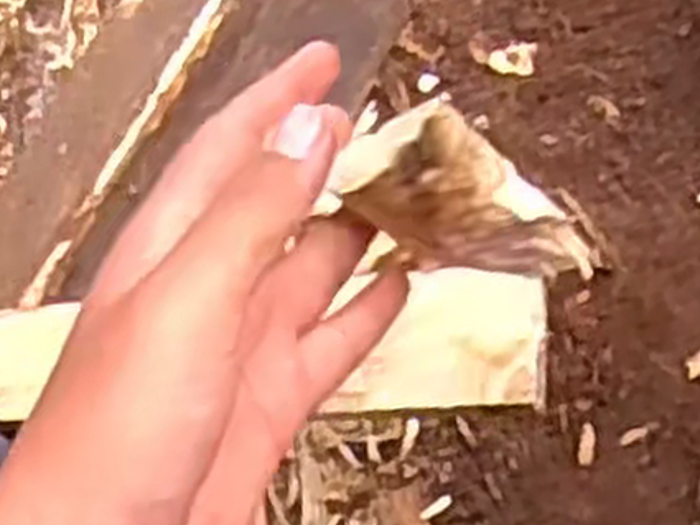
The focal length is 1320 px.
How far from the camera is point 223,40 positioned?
55.3 centimetres

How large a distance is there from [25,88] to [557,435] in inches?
12.28

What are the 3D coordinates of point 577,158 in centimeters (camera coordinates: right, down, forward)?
(9.9, -4.6, 59.6)

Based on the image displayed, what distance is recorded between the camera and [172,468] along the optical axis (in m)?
0.303

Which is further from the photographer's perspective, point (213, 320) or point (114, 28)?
point (114, 28)

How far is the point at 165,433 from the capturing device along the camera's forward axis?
0.301 meters

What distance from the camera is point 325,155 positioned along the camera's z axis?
1.065ft

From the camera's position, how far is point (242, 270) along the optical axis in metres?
0.307

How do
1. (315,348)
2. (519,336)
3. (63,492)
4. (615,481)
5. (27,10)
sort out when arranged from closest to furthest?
(63,492)
(315,348)
(519,336)
(615,481)
(27,10)

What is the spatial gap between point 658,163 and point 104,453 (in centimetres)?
35.8

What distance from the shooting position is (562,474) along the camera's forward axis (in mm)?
561

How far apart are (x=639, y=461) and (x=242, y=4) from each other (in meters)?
0.252

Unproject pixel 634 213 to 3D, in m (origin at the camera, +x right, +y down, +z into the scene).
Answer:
(0.122, -0.021, 0.585)

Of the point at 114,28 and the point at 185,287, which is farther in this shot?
the point at 114,28

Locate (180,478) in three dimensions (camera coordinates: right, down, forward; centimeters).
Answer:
(-3.9, 5.0, 30.5)

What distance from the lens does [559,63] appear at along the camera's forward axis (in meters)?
0.610

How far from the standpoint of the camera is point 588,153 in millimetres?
596

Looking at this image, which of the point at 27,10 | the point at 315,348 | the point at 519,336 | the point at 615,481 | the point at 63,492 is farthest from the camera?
the point at 27,10

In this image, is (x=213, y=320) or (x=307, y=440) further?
(x=307, y=440)

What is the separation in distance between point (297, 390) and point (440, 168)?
75 millimetres

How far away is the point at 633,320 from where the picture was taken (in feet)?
1.870

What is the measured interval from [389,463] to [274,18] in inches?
7.71

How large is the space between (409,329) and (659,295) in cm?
15.2
